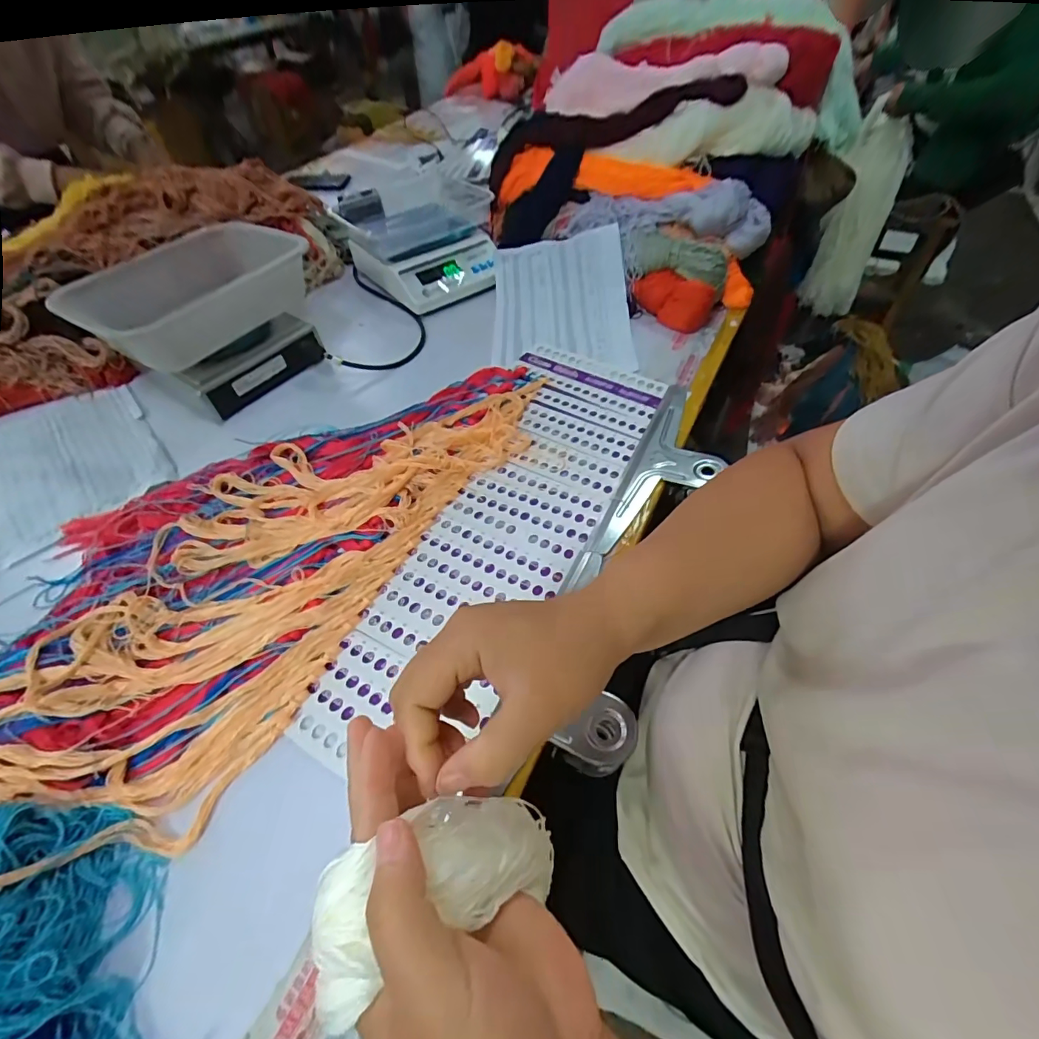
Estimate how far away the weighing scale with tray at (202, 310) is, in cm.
67.5
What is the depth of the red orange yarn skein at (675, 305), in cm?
72.2
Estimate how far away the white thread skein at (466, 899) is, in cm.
20.0
